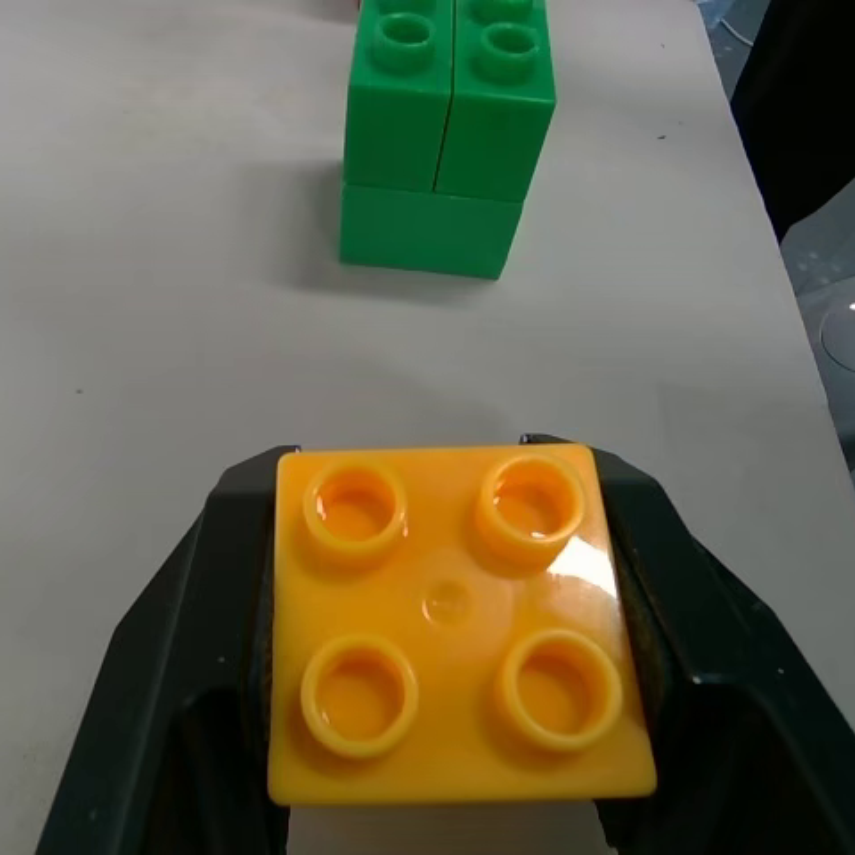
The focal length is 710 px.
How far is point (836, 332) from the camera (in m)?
0.305
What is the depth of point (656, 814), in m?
0.064
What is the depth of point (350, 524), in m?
0.072
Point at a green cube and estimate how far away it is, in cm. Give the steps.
Location: (405, 43)
Opposite edges: (350, 87), (449, 97)
Span in pixels = sqrt((449 - 350)**2 + (97 - 87)**2) = 100 px
Actual span ~ 1.5 cm
Depth = focal length * actual span / span in pixels = 710 * 1.5 / 100 = 10.7 cm
